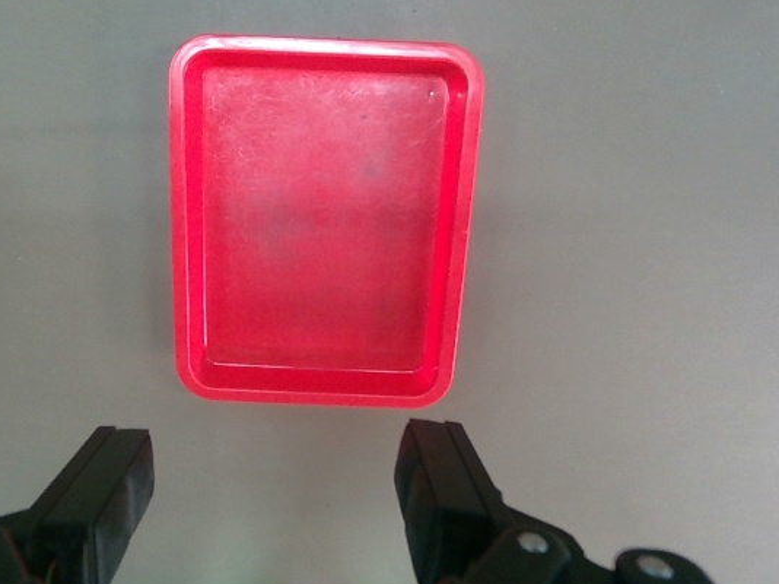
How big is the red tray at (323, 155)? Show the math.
Physical size: about 33.2 cm
Opposite edges: (315, 402), (327, 40)
Apparent size = sqrt((327 - 315)^2 + (402 - 40)^2) = 362 px
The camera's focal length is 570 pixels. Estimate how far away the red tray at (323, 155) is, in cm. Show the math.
Distance = focal length * physical size / apparent size = 570 * 33.2 / 362 = 52.3 cm
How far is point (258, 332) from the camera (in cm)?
56.1
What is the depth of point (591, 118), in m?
0.504
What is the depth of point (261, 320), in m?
0.557
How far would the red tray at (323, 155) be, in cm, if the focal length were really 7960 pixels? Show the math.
Distance = focal length * physical size / apparent size = 7960 * 33.2 / 362 = 730.0 cm
